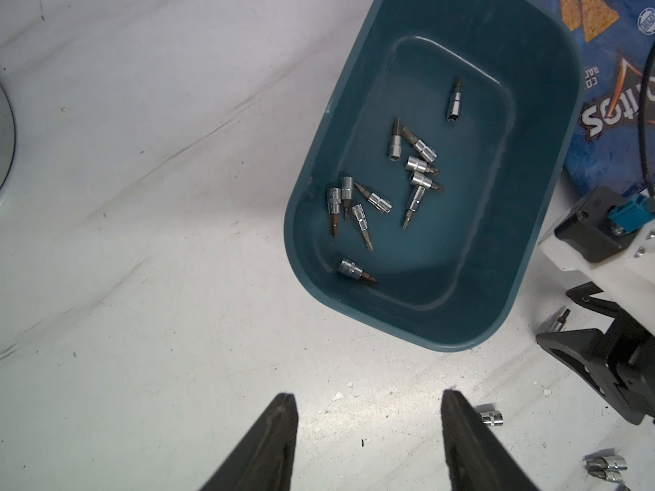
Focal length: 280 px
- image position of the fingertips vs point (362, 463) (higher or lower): higher
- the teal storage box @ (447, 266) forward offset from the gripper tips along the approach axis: 15.2 cm
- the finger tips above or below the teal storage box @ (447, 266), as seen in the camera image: below
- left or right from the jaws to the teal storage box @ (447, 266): right
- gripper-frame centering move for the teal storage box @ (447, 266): right 8.2 cm, down 4.1 cm
